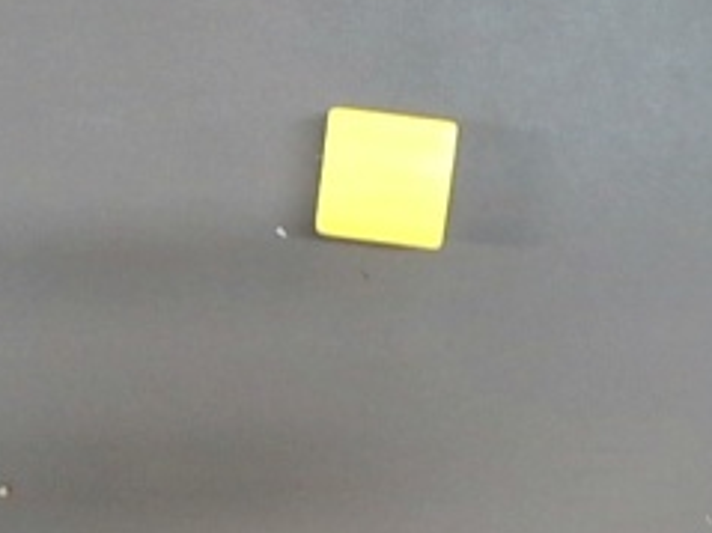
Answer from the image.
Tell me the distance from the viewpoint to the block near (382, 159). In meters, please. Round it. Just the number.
0.44

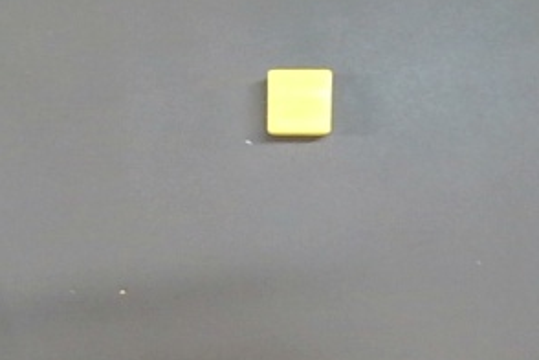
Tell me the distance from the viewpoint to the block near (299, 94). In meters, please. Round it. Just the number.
0.56

